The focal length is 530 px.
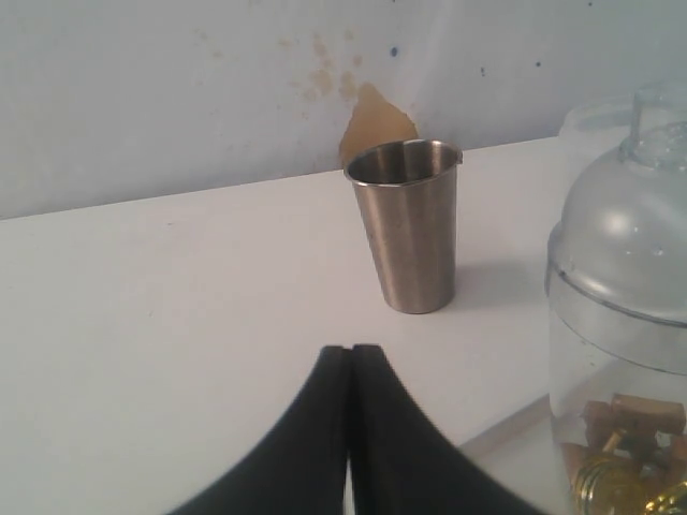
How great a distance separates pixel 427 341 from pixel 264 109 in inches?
18.48

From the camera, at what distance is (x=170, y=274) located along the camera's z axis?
0.569m

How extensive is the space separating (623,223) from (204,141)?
2.127 feet

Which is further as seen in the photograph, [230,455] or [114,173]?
[114,173]

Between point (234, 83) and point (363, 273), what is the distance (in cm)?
37.8

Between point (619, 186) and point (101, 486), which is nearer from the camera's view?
point (619, 186)

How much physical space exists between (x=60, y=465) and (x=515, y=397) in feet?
1.021

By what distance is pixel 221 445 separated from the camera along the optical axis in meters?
0.356

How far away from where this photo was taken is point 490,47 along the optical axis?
2.313ft

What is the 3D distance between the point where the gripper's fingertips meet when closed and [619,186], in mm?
213

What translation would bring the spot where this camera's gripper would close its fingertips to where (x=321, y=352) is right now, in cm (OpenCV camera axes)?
(-1.7, 6.0, 28.9)

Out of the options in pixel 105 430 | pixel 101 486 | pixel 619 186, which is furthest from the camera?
pixel 105 430

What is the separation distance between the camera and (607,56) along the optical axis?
2.313 feet

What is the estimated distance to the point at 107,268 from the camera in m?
0.601

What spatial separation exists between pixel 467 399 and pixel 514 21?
0.526 metres

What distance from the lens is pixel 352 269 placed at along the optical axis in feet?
1.701

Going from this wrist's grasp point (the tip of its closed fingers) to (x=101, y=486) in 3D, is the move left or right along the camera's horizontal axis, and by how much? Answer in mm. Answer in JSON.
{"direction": "left", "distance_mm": 156}

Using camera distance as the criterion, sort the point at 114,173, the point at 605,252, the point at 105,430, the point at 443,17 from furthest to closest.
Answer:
the point at 114,173 > the point at 443,17 > the point at 105,430 > the point at 605,252

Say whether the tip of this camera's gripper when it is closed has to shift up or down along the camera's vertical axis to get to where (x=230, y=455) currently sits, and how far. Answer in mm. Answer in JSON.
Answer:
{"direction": "down", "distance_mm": 113}

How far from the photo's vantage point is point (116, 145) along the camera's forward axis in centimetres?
78.6

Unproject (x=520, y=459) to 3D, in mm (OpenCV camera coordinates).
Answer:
(105, 132, 313)

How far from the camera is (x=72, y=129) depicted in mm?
772

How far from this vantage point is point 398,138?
774mm

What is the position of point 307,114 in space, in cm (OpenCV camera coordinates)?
(-4.9, -17.2, 76.0)

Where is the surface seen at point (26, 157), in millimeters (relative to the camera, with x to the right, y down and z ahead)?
(-469, -114, 794)

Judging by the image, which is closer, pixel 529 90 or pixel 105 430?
pixel 105 430

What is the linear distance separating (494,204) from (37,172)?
670 millimetres
